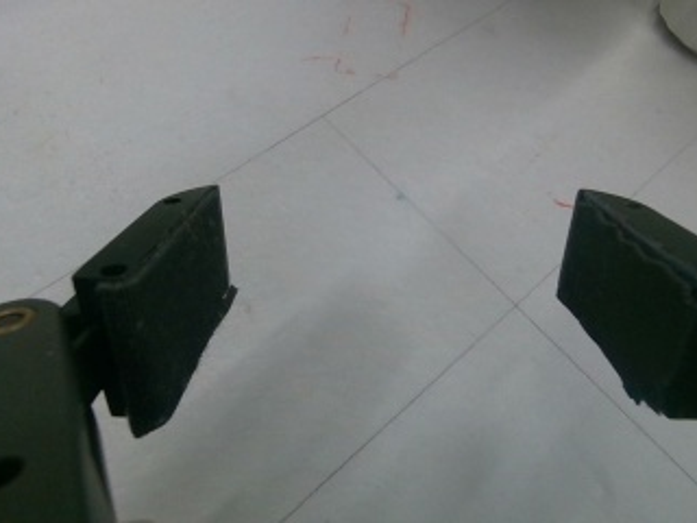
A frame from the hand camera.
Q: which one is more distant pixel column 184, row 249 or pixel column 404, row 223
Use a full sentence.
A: Between pixel column 184, row 249 and pixel column 404, row 223, the more distant from the lens is pixel column 404, row 223.
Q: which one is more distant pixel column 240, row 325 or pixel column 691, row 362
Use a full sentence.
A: Between pixel column 240, row 325 and pixel column 691, row 362, the more distant from the lens is pixel column 240, row 325.
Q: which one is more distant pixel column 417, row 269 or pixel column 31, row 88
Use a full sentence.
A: Between pixel column 417, row 269 and pixel column 31, row 88, the more distant from the lens is pixel column 31, row 88.
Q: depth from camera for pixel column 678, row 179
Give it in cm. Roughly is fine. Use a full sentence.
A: Relative to the camera, pixel column 678, row 179 sits at a depth of 16 centimeters.
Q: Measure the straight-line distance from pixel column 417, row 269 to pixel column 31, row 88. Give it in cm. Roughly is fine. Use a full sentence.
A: Going straight from pixel column 417, row 269 to pixel column 31, row 88 covers 15 centimeters.
